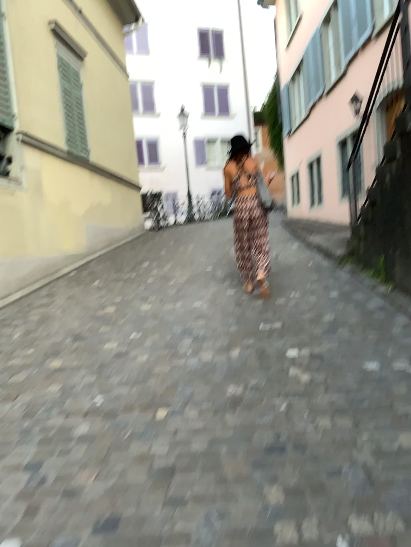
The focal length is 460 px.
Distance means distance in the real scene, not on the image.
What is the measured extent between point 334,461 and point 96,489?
104 centimetres

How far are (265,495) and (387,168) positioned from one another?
11.6 feet

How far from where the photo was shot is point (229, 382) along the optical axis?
2875mm

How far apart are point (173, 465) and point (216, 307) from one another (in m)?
2.49

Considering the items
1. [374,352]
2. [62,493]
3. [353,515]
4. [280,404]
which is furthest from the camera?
[374,352]

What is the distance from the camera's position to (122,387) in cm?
287

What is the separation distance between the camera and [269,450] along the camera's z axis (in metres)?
2.15

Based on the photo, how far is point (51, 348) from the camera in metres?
3.62

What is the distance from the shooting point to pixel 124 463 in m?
2.10

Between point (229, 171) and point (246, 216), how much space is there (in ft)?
1.63

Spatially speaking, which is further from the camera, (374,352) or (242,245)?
(242,245)

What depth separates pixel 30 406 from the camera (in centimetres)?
268

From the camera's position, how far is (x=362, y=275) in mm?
4820

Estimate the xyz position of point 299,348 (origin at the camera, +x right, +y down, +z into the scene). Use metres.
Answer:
(0.70, 0.59, 3.35)

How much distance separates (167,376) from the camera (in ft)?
9.84

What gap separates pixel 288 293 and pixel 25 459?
2996 millimetres

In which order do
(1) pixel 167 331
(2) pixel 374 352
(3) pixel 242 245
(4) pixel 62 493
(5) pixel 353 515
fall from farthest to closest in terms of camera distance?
1. (3) pixel 242 245
2. (1) pixel 167 331
3. (2) pixel 374 352
4. (4) pixel 62 493
5. (5) pixel 353 515

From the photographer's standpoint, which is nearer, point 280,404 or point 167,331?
point 280,404

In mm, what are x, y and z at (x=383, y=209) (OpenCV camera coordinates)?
(1786, -582, 4582)

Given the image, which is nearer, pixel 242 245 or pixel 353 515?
pixel 353 515

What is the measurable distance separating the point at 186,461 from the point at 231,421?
1.34 ft

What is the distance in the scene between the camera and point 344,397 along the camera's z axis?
8.55 ft

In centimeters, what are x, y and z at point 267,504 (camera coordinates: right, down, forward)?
(25, 94, 181)
